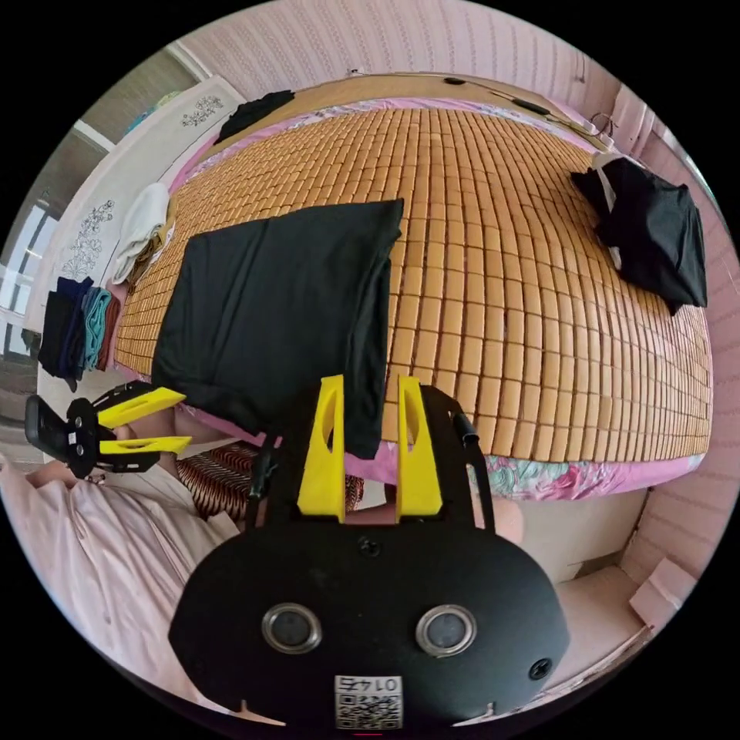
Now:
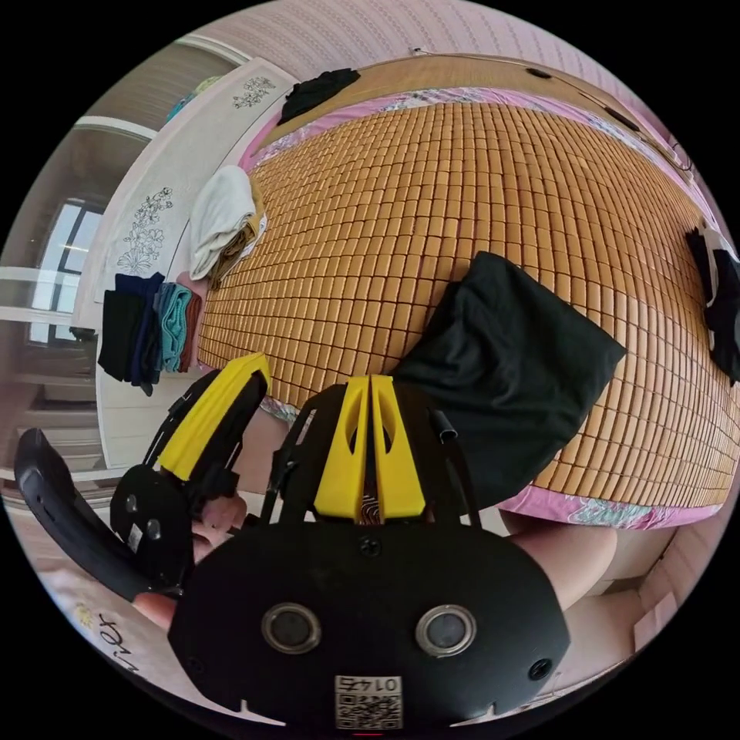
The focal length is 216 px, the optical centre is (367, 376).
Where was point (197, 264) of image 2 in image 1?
[117, 269]
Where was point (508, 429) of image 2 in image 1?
[292, 363]
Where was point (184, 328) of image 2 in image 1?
[103, 328]
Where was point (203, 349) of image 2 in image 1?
[118, 348]
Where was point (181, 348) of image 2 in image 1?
[99, 346]
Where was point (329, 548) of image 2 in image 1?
on the gripper
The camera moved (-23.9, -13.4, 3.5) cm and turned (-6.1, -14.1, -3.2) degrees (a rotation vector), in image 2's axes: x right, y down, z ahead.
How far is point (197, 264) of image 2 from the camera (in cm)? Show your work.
Same point in image 1: (117, 269)
Lens distortion: too large to triangulate
Depth ≈ 55.9 cm
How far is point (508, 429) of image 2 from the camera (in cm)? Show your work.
Same point in image 1: (292, 363)
Lens distortion: too large to triangulate
Depth ≈ 27.7 cm
